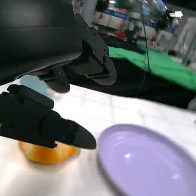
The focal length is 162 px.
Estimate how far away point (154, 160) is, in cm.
30.5
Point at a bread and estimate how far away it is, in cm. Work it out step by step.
Pixel: (48, 153)
Edge pixels: (22, 152), (75, 154)
Span in pixels = sqrt((75 - 22)^2 + (154 - 152)^2) = 53 px
Real span: about 8.7 cm
Depth = focal length * real span / span in pixels = 162 * 8.7 / 53 = 26.6 cm
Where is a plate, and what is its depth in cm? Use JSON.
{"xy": [144, 163], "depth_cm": 29.4}
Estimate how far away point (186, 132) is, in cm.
44.1
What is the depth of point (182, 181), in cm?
27.5
